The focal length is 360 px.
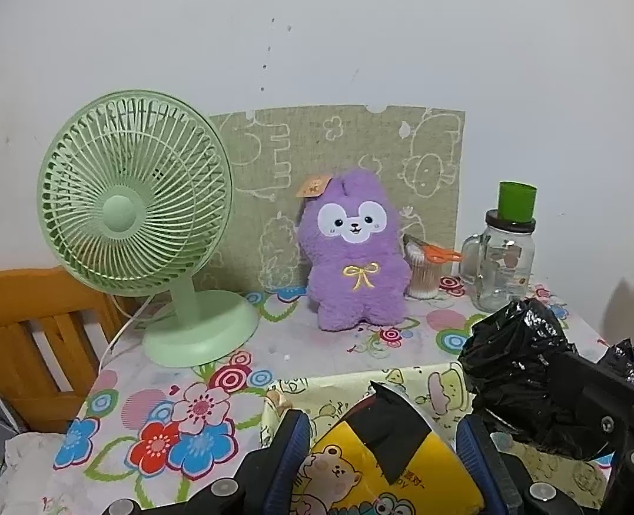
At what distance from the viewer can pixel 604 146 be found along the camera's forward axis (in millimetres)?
513

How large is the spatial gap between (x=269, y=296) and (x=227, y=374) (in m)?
0.185

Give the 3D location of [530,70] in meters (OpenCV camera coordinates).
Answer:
(0.327, -0.333, 0.470)

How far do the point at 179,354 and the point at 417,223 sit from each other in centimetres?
40.5

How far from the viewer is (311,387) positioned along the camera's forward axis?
0.774 feet

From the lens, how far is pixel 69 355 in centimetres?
58.4

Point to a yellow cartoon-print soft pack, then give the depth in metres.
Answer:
(377, 504), 0.076 metres

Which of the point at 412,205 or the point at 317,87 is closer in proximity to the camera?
the point at 317,87

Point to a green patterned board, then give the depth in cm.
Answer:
(342, 162), 53.2 cm

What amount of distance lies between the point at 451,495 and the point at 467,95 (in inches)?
22.21

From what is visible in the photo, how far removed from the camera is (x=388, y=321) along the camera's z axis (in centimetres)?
46.2

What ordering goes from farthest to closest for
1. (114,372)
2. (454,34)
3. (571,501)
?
(454,34), (114,372), (571,501)

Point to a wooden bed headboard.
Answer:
(6, 339)

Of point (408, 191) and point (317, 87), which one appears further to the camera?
point (408, 191)

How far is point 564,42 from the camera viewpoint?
443 mm

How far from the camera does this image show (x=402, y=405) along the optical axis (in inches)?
3.68

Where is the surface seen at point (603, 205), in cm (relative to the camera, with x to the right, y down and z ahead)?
(55.9, -13.6, 55.7)

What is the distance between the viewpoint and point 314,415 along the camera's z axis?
24.3cm

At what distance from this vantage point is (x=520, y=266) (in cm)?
43.8

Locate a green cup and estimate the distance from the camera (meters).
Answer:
(517, 203), 0.417 meters

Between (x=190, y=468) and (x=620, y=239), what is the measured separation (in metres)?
0.870
